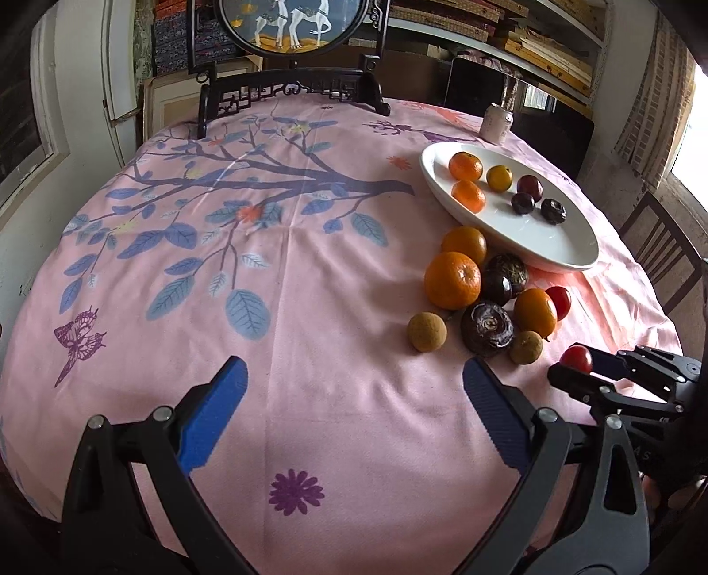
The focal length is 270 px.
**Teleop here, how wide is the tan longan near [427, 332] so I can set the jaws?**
Approx. 2.5 centimetres

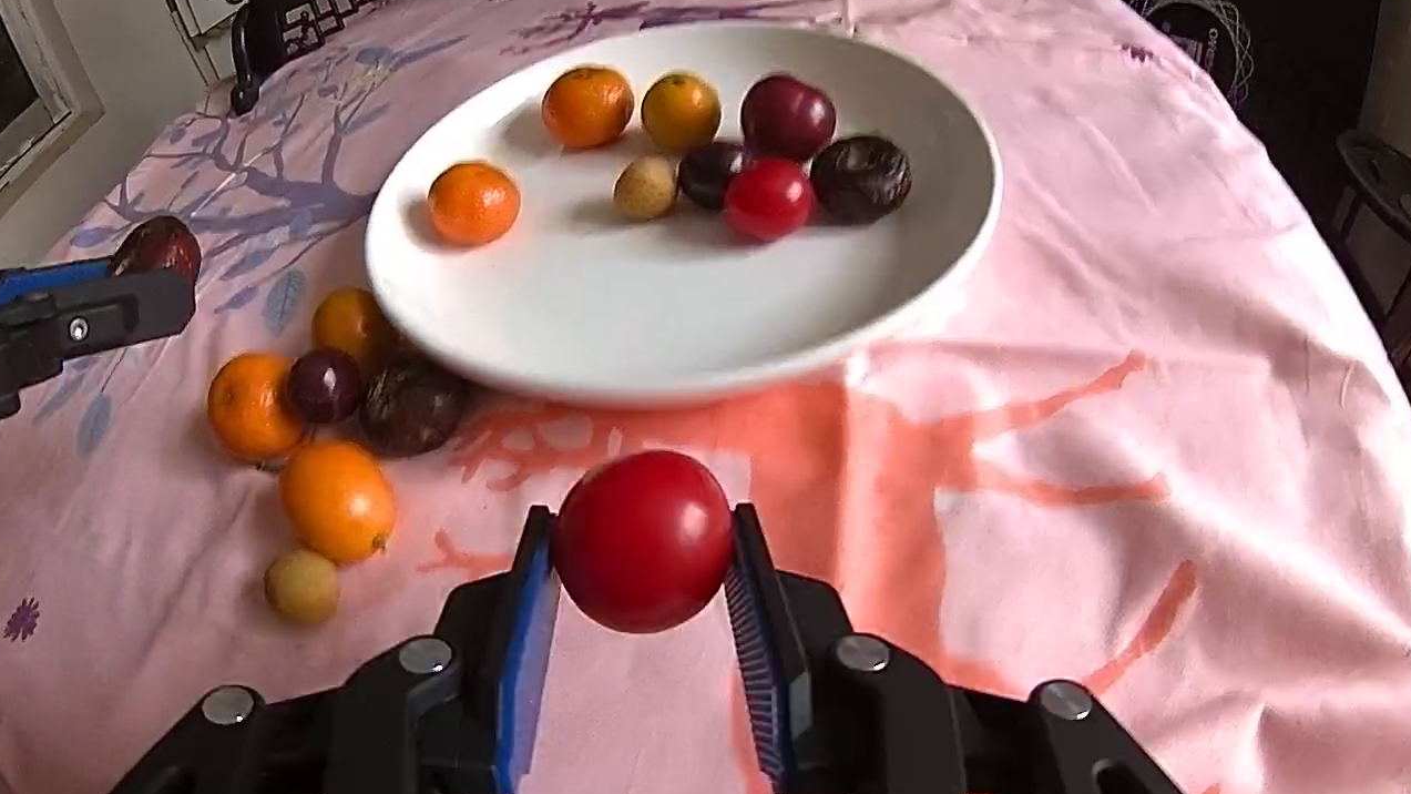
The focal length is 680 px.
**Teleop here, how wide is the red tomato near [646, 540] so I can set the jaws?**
Approx. 3.0 centimetres

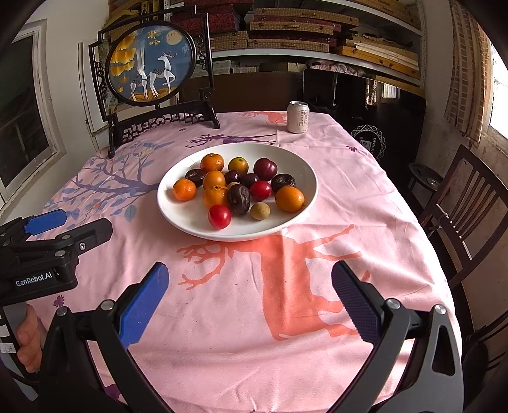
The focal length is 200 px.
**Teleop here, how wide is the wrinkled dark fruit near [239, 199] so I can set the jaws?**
Approx. 3.1 centimetres

